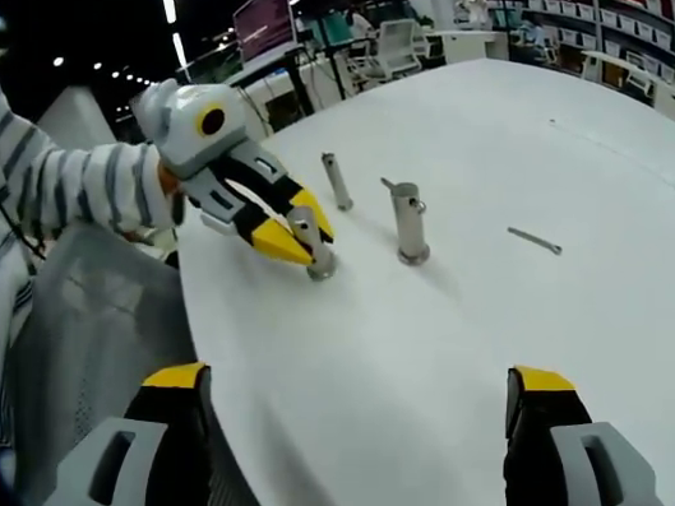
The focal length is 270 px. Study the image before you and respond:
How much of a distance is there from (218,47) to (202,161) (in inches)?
236.60

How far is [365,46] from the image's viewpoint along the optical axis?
2.253 m

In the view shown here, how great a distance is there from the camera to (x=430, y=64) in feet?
9.124

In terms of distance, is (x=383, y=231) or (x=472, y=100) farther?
(x=472, y=100)

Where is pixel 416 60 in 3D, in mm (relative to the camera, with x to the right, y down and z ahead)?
(723, -1829, 2011)

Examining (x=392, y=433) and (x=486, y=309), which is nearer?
(x=392, y=433)

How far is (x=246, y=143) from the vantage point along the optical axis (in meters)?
0.228

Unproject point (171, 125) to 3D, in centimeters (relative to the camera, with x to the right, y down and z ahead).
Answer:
(-12.6, -9.5, 16.0)

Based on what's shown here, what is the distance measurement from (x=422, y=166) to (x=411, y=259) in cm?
15.2

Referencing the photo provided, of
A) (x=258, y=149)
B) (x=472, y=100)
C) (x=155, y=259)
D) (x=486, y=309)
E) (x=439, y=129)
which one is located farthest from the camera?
(x=472, y=100)

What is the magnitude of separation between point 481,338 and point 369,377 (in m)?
0.077

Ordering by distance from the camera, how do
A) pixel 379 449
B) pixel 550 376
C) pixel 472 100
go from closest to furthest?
pixel 550 376, pixel 379 449, pixel 472 100

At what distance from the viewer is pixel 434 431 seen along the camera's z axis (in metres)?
0.123

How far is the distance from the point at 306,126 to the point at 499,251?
48.6cm

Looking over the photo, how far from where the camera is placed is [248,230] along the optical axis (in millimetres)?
191

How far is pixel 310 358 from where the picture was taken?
18.1 centimetres

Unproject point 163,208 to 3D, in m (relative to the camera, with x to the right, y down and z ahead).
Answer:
(-0.190, -0.048, 0.249)

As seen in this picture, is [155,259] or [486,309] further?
[155,259]

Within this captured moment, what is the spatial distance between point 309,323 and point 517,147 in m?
0.333

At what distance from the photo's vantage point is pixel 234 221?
0.635 feet

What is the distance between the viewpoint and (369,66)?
2.065 metres

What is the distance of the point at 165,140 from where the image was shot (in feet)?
0.562

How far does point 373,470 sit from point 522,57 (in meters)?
4.417
